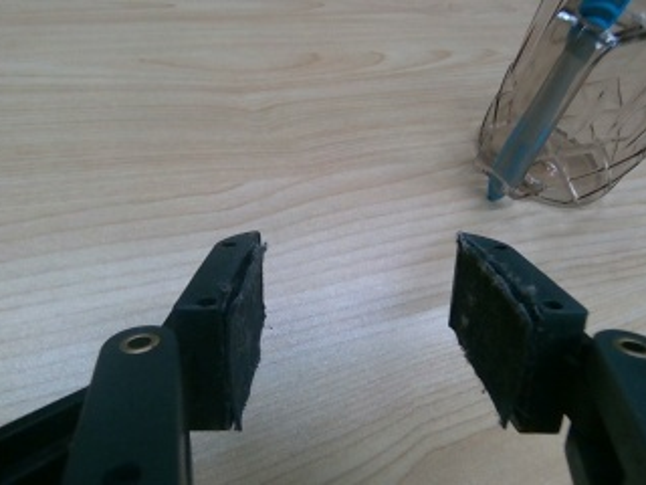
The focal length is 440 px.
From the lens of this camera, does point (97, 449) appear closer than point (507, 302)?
Yes

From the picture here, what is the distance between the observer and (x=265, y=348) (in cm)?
14.5

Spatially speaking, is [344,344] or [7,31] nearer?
[344,344]

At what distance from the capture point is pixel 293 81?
238 millimetres

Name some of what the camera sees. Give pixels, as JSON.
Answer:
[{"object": "glass", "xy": [598, 104]}]

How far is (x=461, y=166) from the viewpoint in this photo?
0.219m

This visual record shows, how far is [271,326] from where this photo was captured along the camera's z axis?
0.492 feet

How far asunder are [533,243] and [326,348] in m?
0.110

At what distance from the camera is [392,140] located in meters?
0.222

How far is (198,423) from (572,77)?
0.152 metres

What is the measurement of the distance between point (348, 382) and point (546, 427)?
0.245 feet

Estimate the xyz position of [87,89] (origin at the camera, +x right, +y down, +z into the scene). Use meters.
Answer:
(-0.112, -0.072, 0.205)

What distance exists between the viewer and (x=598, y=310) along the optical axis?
17.9 centimetres

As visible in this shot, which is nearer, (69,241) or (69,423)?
(69,423)

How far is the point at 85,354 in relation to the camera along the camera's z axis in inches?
5.25

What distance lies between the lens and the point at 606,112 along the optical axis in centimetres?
17.0

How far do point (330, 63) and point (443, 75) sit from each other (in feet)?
0.233

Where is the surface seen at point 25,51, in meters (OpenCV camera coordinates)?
(-0.148, -0.095, 0.214)
